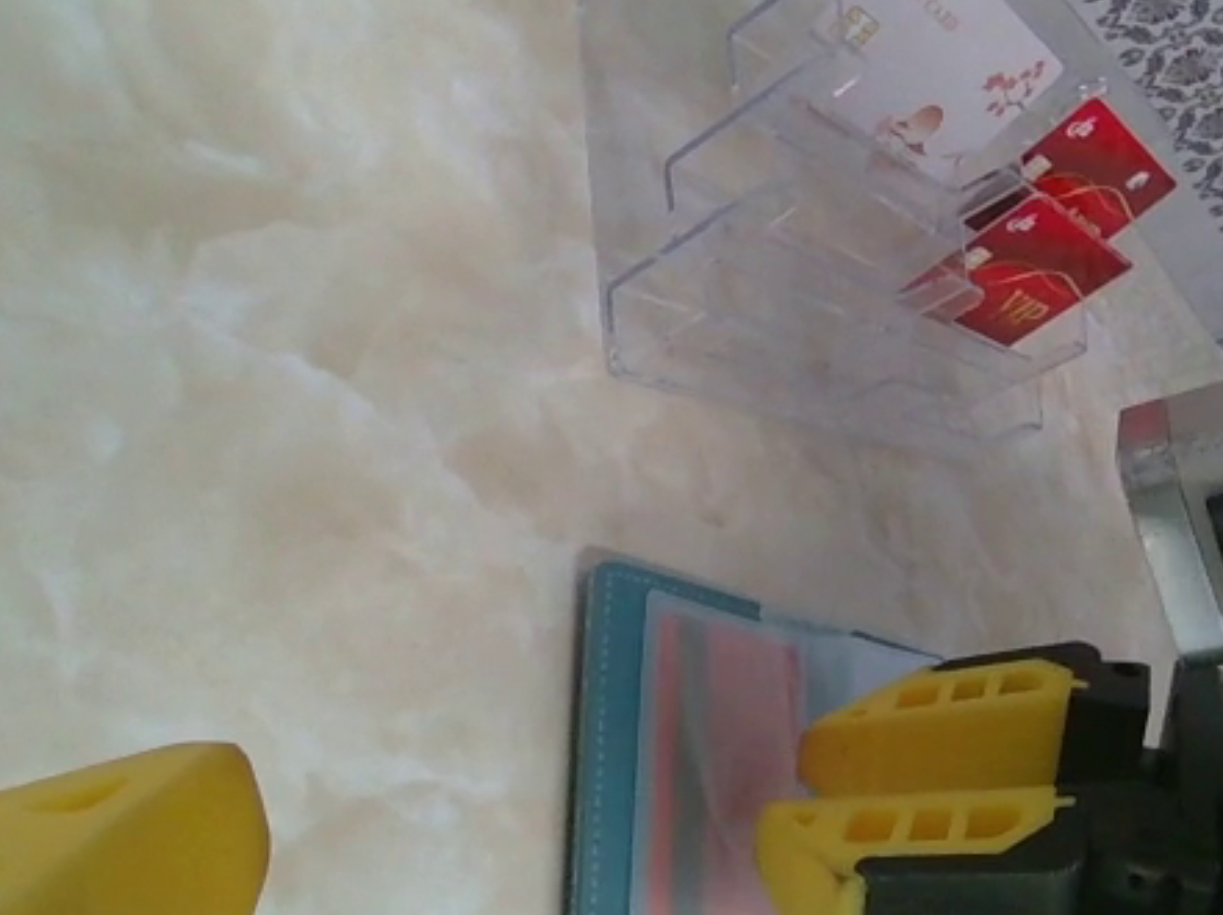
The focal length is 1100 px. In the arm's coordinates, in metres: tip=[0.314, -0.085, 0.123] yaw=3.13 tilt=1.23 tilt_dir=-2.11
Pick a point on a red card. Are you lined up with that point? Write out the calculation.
Red card: at (1094, 164)
Spot straight below the gripper: (122, 868)
Error right in the image ≈ 0.195 m
Error up in the image ≈ 0.218 m
Image right, in the arm's axes = (cos(yaw), sin(yaw)) = (cos(3.13), sin(3.13)) = (-1.000, 0.012)
Image up, in the arm's axes = (-sin(yaw), cos(yaw)) = (-0.012, -1.000)
Move = error right × image right + error up × image up = 0.195 × (-1.000, 0.012) + 0.218 × (-0.012, -1.000) = (-0.198, -0.216) m
Goal = tip + move = (0.314, -0.085) + (-0.198, -0.216) = (0.116, -0.301) m
Length of the move = √((-0.198)² + (-0.216)²) = 0.293 m
Lined up (within 0.02 m)? 0.293 ≥ 0.02, so no
